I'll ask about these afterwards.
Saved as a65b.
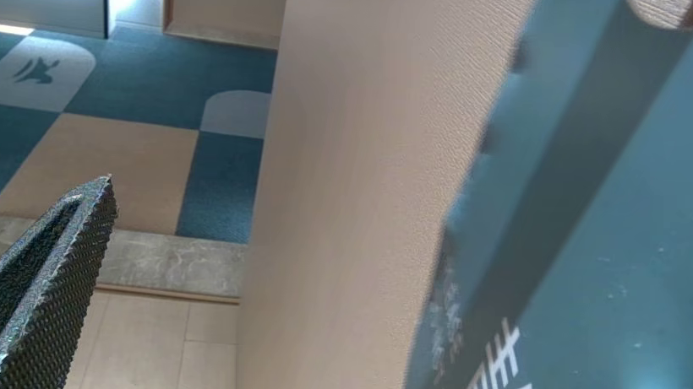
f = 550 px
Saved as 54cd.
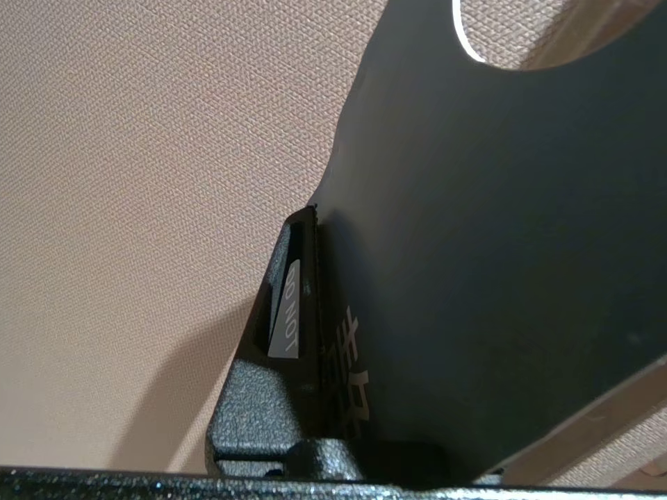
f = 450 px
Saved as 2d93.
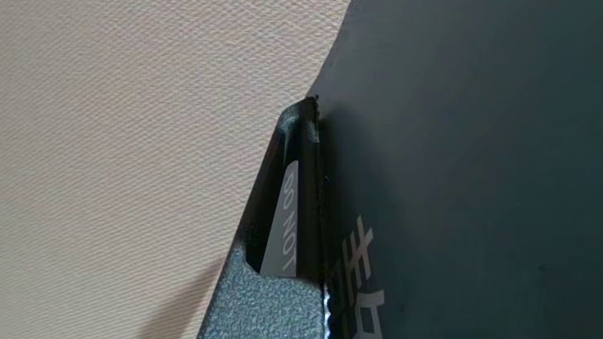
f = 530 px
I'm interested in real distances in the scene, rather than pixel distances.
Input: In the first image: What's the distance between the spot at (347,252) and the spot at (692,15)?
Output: Approximately 28.4 cm.
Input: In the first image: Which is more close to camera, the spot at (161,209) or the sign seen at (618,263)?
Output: The sign seen at (618,263).
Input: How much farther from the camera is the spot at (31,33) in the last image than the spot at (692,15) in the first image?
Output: 4.4 cm.
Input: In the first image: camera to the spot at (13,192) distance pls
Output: Approximately 151.9 cm.
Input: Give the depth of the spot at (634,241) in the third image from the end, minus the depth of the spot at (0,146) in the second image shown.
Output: -10.0 cm.
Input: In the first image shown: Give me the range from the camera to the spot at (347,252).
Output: Approximately 40.0 cm.
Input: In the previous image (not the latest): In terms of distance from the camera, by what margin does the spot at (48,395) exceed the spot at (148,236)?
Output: Approximately 5.9 cm.
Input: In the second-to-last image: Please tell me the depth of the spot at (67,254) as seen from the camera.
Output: Approximately 18.8 cm.
